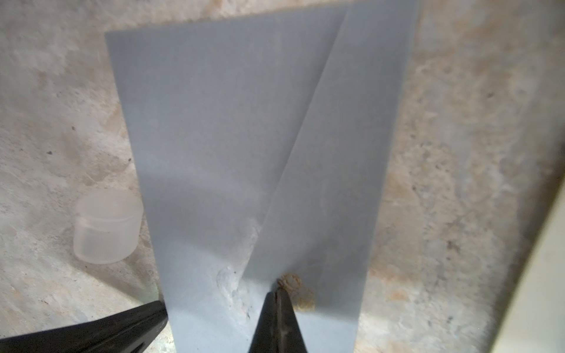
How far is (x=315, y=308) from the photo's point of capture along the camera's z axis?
9.6 cm

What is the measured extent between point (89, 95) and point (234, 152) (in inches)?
3.02

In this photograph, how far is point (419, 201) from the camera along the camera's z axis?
7.1 centimetres

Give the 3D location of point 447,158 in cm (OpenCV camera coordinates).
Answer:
(5.8, -1.0, 6.5)

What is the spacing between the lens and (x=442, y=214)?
0.231ft

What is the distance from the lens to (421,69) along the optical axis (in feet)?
0.196

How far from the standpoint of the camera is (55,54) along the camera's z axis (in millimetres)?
91

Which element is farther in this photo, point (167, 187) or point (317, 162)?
point (167, 187)

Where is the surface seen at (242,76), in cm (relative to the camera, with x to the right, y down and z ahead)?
(-1.1, -3.9, 7.3)

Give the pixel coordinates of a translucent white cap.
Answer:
(106,226)

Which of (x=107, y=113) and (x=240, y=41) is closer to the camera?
(x=240, y=41)

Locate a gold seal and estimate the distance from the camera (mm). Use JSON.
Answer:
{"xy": [294, 285], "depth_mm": 95}

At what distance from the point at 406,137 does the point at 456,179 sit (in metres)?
0.021

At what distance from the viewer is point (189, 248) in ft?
0.349

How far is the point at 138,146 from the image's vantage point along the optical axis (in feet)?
0.313

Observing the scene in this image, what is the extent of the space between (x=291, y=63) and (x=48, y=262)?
0.216m

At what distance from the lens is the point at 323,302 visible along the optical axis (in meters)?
0.094

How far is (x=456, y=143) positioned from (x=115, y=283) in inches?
7.74

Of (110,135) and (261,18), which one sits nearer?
(261,18)
